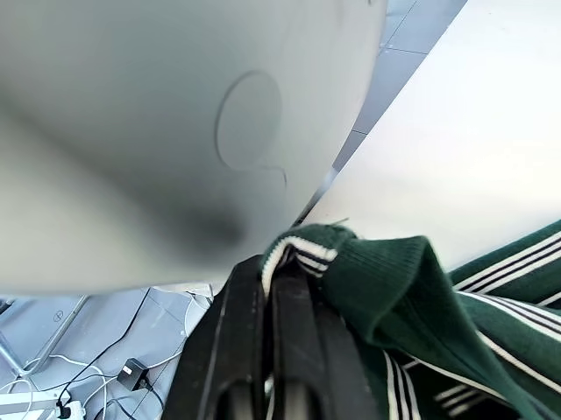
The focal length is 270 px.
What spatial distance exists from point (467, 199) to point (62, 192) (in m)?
0.190

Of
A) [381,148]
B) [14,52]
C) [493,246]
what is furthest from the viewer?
[381,148]

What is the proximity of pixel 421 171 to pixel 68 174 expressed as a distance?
7.31 inches

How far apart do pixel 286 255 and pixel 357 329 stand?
0.026 meters

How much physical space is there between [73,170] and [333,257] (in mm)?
67

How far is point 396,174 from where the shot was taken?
178mm

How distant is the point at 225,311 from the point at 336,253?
3.1 centimetres

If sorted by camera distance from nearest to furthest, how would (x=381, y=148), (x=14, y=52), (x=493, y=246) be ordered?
(x=14, y=52) < (x=493, y=246) < (x=381, y=148)

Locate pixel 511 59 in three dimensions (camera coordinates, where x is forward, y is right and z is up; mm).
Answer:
(194, 173, 126)

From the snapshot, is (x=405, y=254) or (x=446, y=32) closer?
(x=405, y=254)

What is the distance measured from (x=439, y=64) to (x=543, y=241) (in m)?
0.159

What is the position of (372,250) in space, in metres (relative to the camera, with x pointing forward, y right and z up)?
(0.068, 0.024, -0.006)

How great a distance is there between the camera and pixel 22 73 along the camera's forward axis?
49 mm

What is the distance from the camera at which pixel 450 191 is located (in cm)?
16.5

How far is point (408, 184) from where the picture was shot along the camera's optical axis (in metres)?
0.176

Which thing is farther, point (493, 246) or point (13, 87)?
point (493, 246)

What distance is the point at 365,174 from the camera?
0.189 metres

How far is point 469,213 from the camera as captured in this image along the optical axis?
0.505 feet

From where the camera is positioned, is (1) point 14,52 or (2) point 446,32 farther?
(2) point 446,32

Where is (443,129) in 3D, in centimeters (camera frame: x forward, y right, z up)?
(18.6, 11.5, 6.9)

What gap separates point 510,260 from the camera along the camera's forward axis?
13.3cm

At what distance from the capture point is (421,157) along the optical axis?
7.16 inches

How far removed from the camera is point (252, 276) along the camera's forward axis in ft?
0.228
